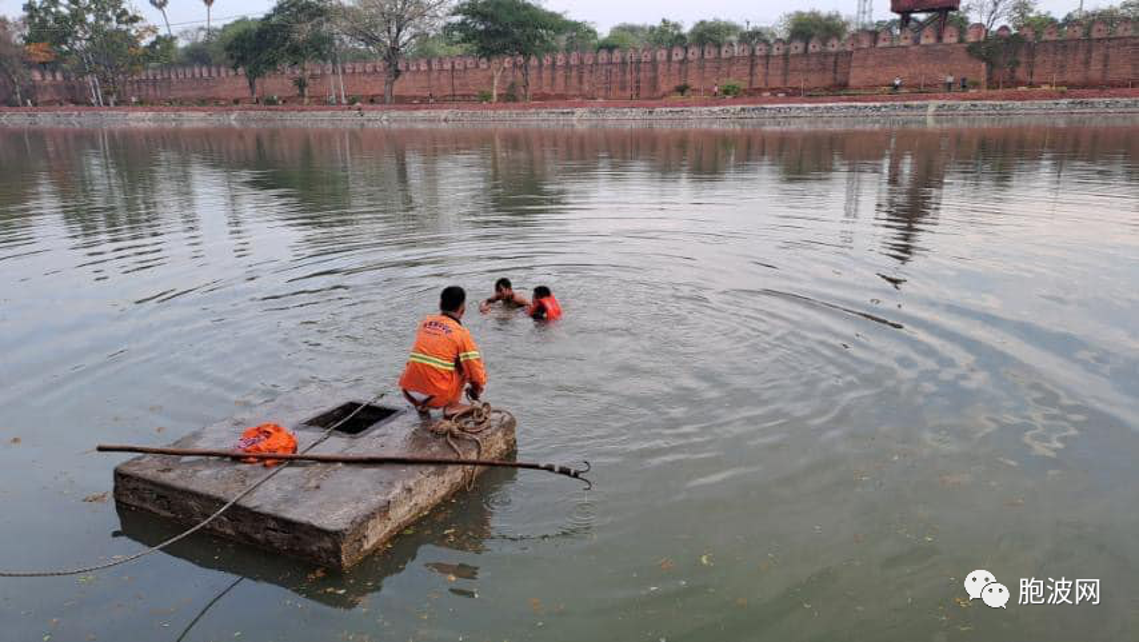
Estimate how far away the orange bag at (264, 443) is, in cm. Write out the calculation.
Edge pixels: (237, 445), (298, 445)
Actual span ≈ 40.9 cm
Span in the image = 298 - 237 = 61 px
Focal length ≈ 790 px
Distance from the camera = focal length * actual span / span in the image = 790 * 40.9 / 61 = 529.7 cm
